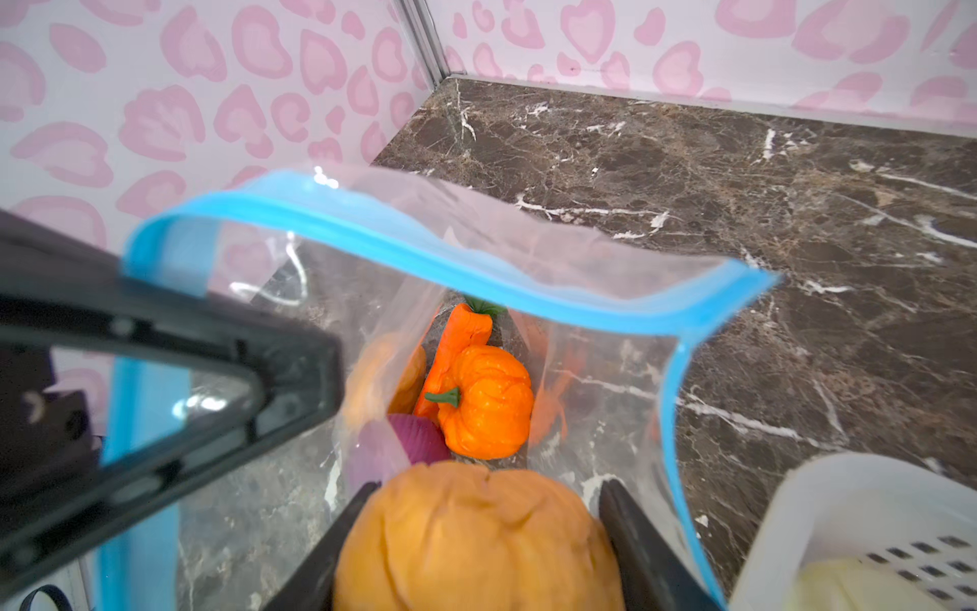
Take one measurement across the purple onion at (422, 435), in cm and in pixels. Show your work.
Actual span ≈ 2.8 cm
Edges: (402, 446), (439, 428)
Span in the image = √((439 - 402)² + (446 - 428)²) = 41 px
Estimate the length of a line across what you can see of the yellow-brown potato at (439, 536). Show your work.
Actual span ≈ 5.8 cm
Edges: (348, 536), (607, 536)
Span in the image = 607 - 348 = 259 px
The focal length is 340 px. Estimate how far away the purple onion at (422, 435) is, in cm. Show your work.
Depth = focal length · actual span / span in the image = 340 · 2.8 / 41 = 23.2 cm
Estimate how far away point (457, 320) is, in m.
0.309
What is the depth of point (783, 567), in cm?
13.2
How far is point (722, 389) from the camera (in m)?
0.255
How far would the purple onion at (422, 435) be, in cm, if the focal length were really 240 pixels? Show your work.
Depth = focal length · actual span / span in the image = 240 · 2.8 / 41 = 16.4 cm
